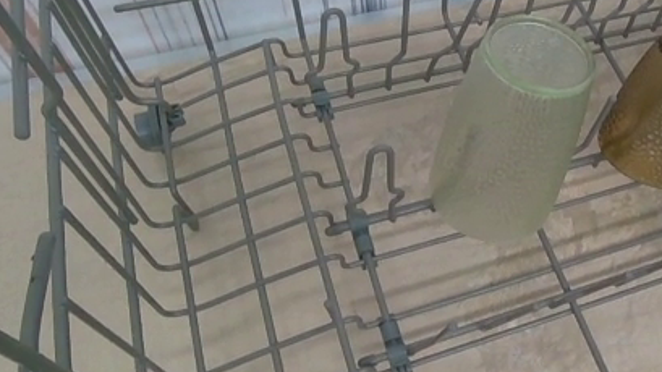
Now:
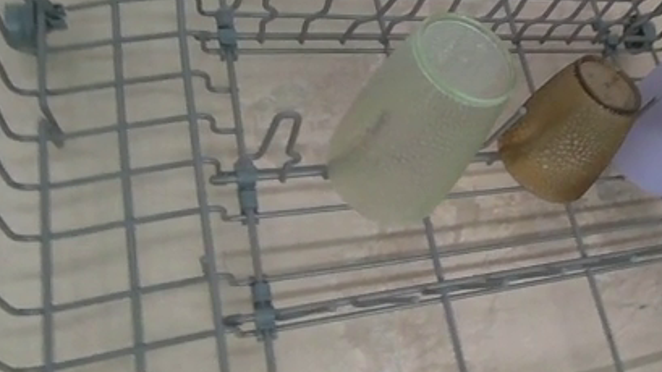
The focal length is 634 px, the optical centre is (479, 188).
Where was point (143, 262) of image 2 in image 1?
[278, 320]
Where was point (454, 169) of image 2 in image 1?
[553, 169]
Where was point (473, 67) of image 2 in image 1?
[548, 60]
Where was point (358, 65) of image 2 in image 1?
[448, 100]
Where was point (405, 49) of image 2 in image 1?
[477, 59]
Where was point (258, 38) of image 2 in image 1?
[348, 93]
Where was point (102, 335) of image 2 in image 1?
out of view
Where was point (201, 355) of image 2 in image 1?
out of view
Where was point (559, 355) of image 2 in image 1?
out of view
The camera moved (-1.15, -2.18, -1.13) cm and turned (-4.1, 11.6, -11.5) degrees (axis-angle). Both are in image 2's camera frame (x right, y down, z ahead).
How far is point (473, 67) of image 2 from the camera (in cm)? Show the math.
In image 1: (548, 60)
Lens distortion: small
Corrected for the turn = (548, 60) rotated by (4.1, -11.6, 11.5) degrees = (449, 17)
Disparity in y = 17 - 67 = -50 px
Pixels from centre = 17 - 188 = -171 px
Depth = (focal length * move down - pixels from centre * move ahead) / disparity = (634 * (-2.18) - (-171) * (-1.13)) / (-50) = (-1382.12 - 193.23) / (-50) = -1575.35 / (-50) = 31.5 cm
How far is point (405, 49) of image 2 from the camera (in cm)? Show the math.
In image 1: (477, 59)
Lens distortion: small
Corrected for the turn = (477, 59) rotated by (4.1, -11.6, 11.5) degrees = (378, -2)
Disparity in y = -2 - 49 = -51 px
Pixels from centre = -2 - 188 = -190 px
Depth = (focal length * move down - pixels from centre * move ahead) / disparity = (634 * (-2.18) - (-190) * (-1.13)) / (-51) = (-1382.12 - 214.7) / (-51) = -1596.82 / (-51) = 31.3 cm
